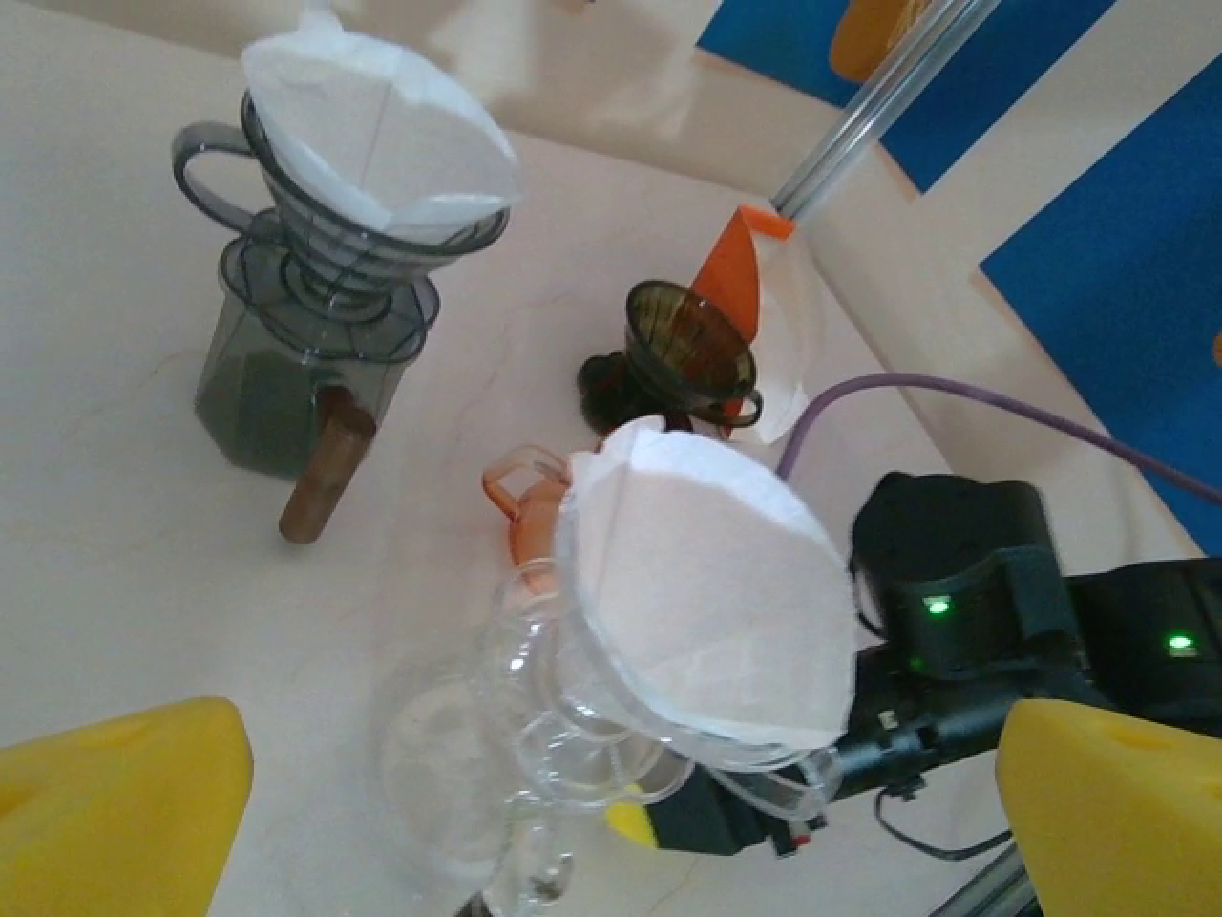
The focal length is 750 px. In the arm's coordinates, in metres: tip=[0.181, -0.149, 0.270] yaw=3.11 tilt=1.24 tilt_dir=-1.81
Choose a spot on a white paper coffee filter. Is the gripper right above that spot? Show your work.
White paper coffee filter: pixel (716, 574)
Going straight down, the gripper lands: below the image
Gap right in the image ≈ 0.080 m
Gap up in the image ≈ 0.094 m
Image right, in the arm's axes = (cos(yaw), sin(yaw)) = (cos(3.11), sin(3.11)) = (-1.000, 0.032)
Image up, in the arm's axes = (-sin(yaw), cos(yaw)) = (-0.032, -1.000)
Move = gap right * image right + gap up * image up = 0.080 * (-1.000, 0.032) + 0.094 * (-0.032, -1.000) = (-0.083, -0.091) m
New position = tip + move = (0.181, -0.149) + (-0.083, -0.091) = (0.098, -0.240) m
Distance to move = sqrt((-0.083)^2 + (-0.091)^2) = 0.123 m
Lined up (within 0.02 m)? 0.123 >= 0.02, so no
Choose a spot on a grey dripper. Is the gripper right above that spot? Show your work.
Grey dripper: pixel (352, 251)
Going straight down, the gripper lands: below the image
Gap right in the image ≈ -0.054 m
Gap up in the image ≈ 0.208 m
Image right, in the arm's axes = (cos(yaw), sin(yaw)) = (cos(3.11), sin(3.11)) = (-1.000, 0.032)
Image up, in the arm's axes = (-sin(yaw), cos(yaw)) = (-0.032, -1.000)
Move = gap right * image right + gap up * image up = -0.054 * (-1.000, 0.032) + 0.208 * (-0.032, -1.000) = (0.047, -0.210) m
New position = tip + move = (0.181, -0.149) + (0.047, -0.210) = (0.228, -0.359) m
Distance to move = sqrt(0.047^2 + (-0.210)^2) = 0.215 m
Lined up (within 0.02 m)? 0.215 >= 0.02, so no
